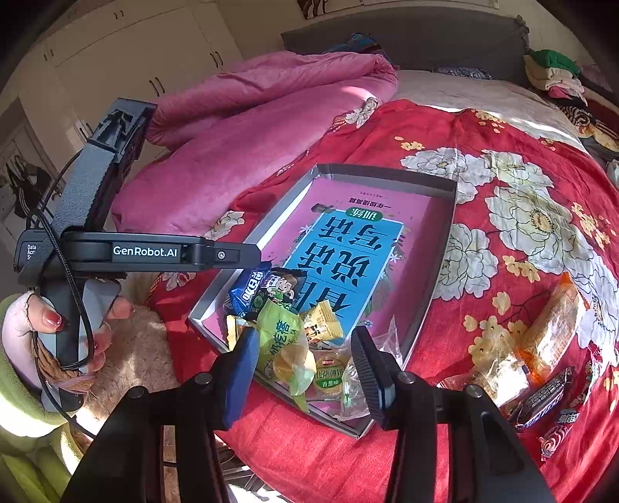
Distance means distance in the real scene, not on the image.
- how far apart pixel (445, 389) and pixel (449, 334)
- 0.133 m
- How much further from the lens than pixel (228, 413) is pixel (147, 111)?
- 0.031 m
- Let me know whether pixel (445, 389) is farther from the camera than 0.15 m. True or false?
- False
- Which sits closer to the camera, pixel (457, 347) or pixel (485, 266), in this frame?
- Pixel (457, 347)
- What distance is pixel (449, 334) from the camera at?
- 0.178 m
- what is distance of pixel (455, 91) to the camera
- 0.629 m
- how far is it pixel (485, 266) to pixel (147, 111)
- 0.318 m
